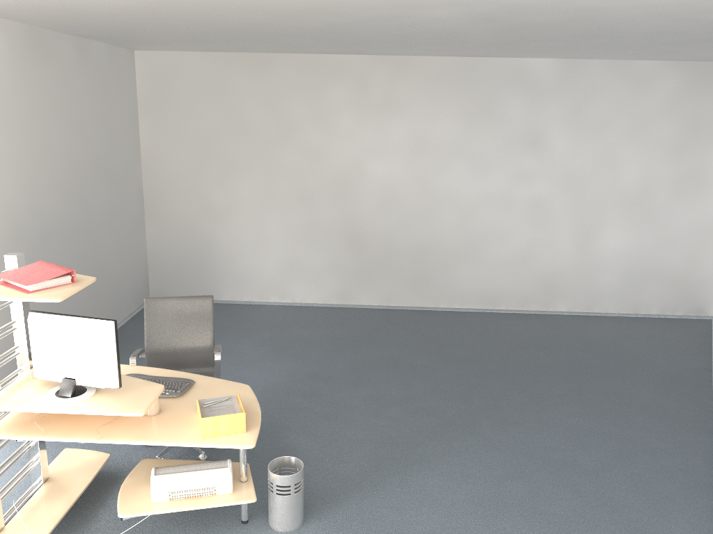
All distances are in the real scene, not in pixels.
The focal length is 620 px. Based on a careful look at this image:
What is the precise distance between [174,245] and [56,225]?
85.7 inches

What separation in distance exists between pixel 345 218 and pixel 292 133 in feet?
3.89

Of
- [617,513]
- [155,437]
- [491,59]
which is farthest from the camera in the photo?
[491,59]

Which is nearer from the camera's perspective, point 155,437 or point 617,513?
point 155,437

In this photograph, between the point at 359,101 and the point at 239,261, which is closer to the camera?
the point at 359,101

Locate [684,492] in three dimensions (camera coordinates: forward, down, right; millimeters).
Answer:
(4043, 1479, 2150)

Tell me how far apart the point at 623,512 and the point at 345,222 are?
4538mm

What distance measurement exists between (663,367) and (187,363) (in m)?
4.53

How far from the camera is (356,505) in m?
3.84

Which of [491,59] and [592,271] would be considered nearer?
[491,59]

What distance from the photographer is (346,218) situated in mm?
7437

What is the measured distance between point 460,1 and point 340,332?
4096 mm

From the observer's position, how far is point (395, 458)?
4.36 meters

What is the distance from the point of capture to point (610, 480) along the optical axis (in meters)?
4.16

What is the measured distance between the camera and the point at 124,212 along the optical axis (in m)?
6.93

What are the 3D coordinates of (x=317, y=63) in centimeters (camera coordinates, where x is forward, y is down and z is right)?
(701, -231, -45)

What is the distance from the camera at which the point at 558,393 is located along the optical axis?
5.43m

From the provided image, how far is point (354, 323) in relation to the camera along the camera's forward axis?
710cm

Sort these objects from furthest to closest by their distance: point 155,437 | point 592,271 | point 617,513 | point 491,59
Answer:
point 592,271, point 491,59, point 617,513, point 155,437

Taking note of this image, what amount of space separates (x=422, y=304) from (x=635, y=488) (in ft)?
12.7

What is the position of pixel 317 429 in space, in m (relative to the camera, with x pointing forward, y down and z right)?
(4.74, 1.25, -0.30)

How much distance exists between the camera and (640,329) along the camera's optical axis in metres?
7.13

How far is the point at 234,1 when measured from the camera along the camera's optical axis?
11.9ft
